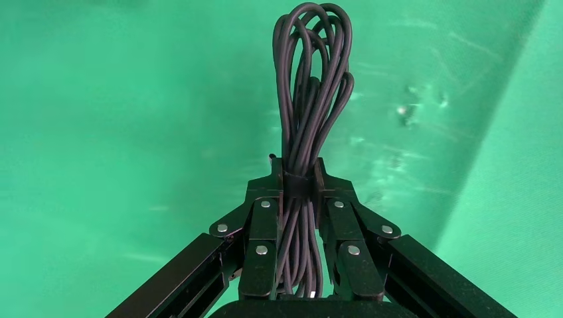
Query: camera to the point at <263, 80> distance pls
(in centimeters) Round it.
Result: 19 cm
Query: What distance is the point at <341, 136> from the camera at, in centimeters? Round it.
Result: 20 cm
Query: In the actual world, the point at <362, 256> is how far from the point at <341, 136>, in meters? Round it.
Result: 0.12 m
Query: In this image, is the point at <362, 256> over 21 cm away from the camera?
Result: no
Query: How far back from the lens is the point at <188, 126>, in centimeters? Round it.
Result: 20 cm
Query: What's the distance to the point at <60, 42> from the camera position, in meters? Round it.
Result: 0.19 m
